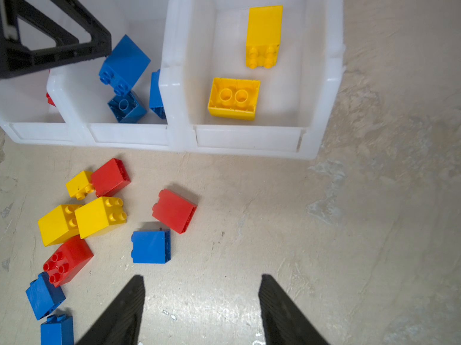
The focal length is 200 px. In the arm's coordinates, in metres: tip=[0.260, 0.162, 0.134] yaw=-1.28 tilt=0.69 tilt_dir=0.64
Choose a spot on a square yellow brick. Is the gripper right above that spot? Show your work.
Square yellow brick: pixel (101, 215)
Where the gripper would land: (232, 247)
Error right in the image ≈ -0.136 m
Error up in the image ≈ 0.031 m
Image right, in the arm's axes = (cos(yaw), sin(yaw)) = (cos(-1.28), sin(-1.28)) = (0.287, -0.958)
Image up, in the arm's axes = (-sin(yaw), cos(yaw)) = (0.958, 0.287)
Move = error right × image right + error up × image up = -0.136 × (0.287, -0.958) + 0.031 × (0.958, 0.287) = (-0.009, 0.139) m
New position = tip + move = (0.260, 0.162) + (-0.009, 0.139) = (0.251, 0.301) m
Length of the move = √((-0.009)² + 0.139²) = 0.139 m
Lined up (within 0.02 m)? 0.139 ≥ 0.02, so no
